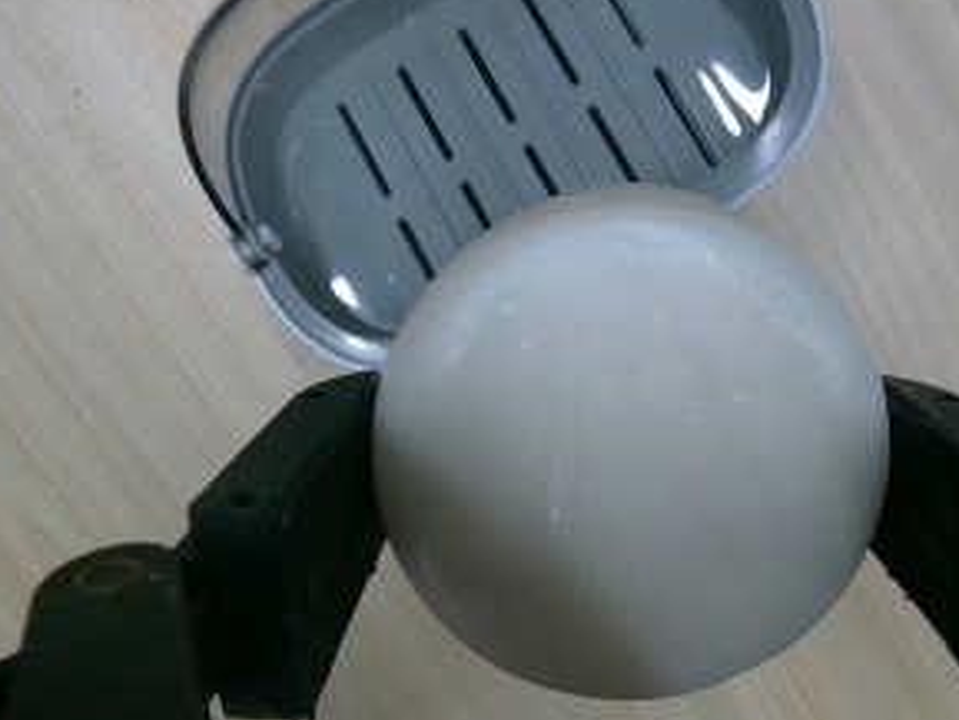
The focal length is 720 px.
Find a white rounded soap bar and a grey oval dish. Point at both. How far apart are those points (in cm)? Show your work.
White rounded soap bar: pixel (632, 416), depth ≈ 7.4 cm
Grey oval dish: pixel (406, 104), depth ≈ 18.4 cm
Offset across the image ≈ 8.7 cm
Depth offset = 18.4 - 7.4 = 11.0 cm
Total distance = √(offset across the image² + depth offset²) = √(8.7² + 11.0²) = 14.0 cm
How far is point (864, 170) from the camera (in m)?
0.198
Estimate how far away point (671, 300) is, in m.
0.074
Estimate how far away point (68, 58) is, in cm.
18.9
